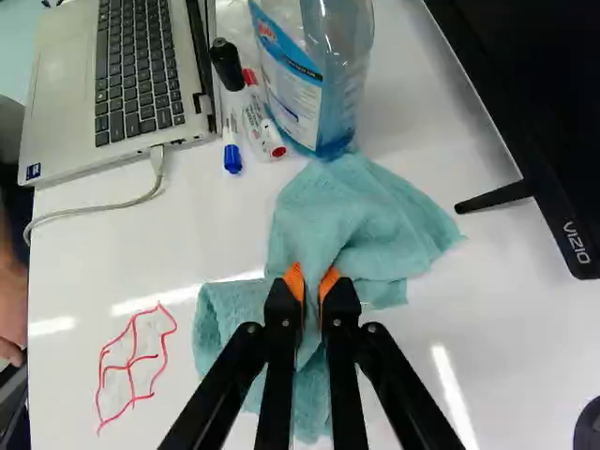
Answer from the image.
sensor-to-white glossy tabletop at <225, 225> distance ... 228 mm
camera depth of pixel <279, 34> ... 139 mm
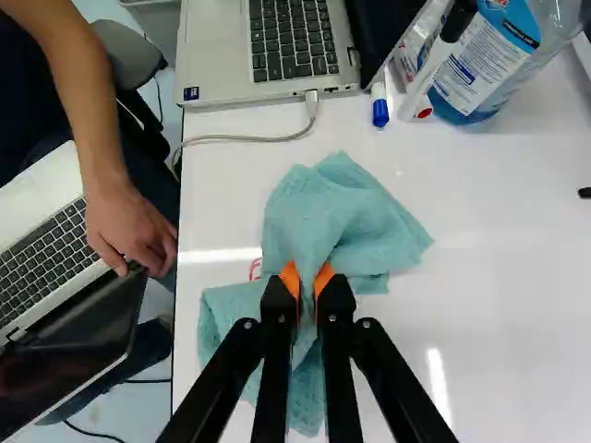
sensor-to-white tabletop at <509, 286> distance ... 214 mm
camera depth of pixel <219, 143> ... 256 mm
